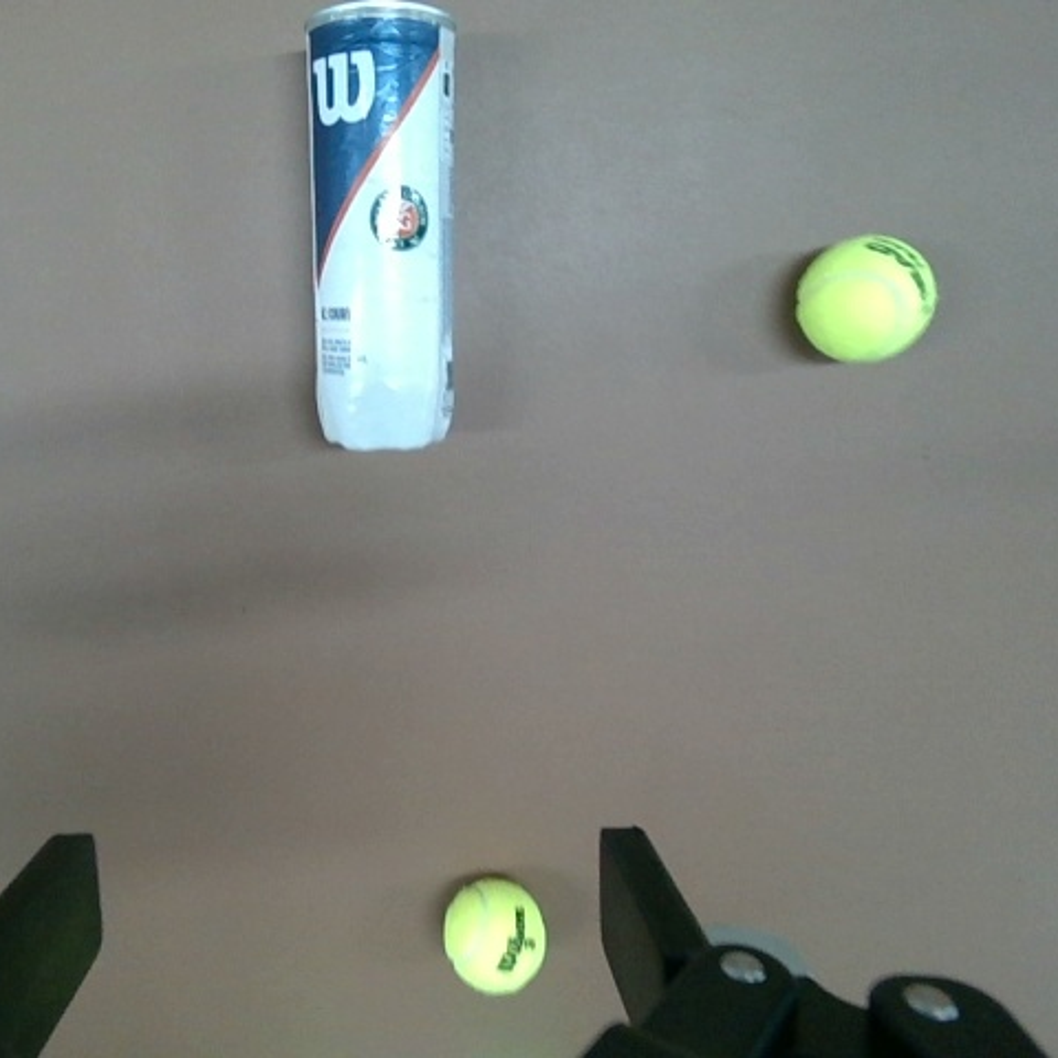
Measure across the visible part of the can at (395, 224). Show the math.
Actual span: about 6.8 cm
Edge pixels: (314, 224), (450, 224)
Span in the image = 450 - 314 = 136 px
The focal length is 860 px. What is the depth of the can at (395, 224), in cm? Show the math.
Depth = focal length * actual span / span in the image = 860 * 6.8 / 136 = 43.0 cm
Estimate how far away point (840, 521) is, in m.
0.532
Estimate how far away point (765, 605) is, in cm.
54.7
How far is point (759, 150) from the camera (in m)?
0.474
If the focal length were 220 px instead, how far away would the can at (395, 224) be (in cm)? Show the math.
Depth = focal length * actual span / span in the image = 220 * 6.8 / 136 = 11.0 cm
